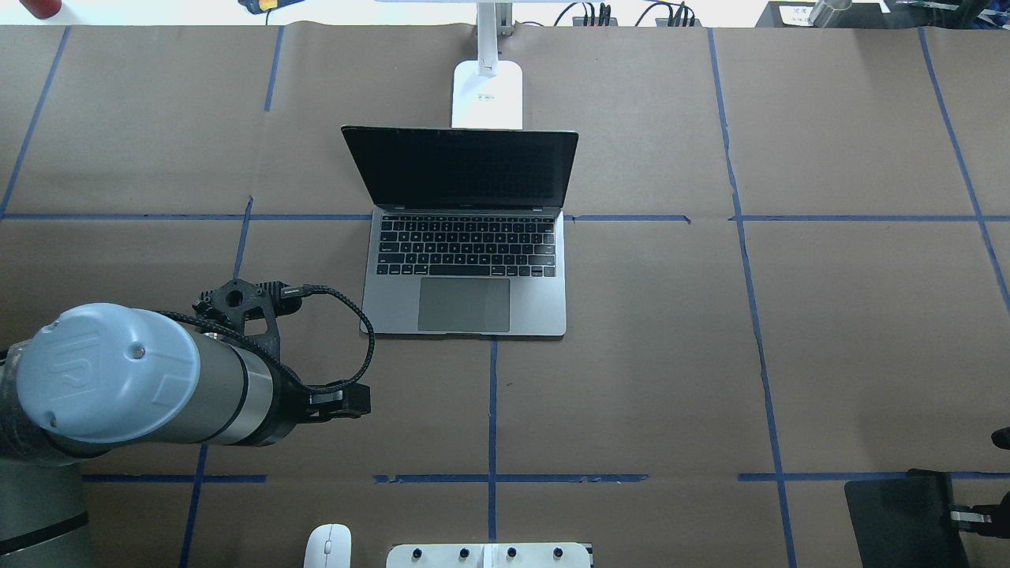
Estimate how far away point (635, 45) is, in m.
1.03
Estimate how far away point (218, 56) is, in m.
1.02
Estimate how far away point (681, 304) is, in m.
0.85
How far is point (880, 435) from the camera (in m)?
0.79
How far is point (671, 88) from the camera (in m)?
0.99
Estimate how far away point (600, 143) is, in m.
0.95
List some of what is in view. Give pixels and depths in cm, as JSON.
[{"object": "silver grey laptop", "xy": [467, 233], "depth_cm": 87.7}, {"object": "white computer mouse", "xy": [328, 544], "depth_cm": 70.5}, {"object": "red cylinder bottle", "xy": [43, 9], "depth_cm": 116.0}]
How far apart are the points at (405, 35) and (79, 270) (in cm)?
67.2
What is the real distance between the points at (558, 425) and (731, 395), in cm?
25.4
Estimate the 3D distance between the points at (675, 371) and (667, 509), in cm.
19.2
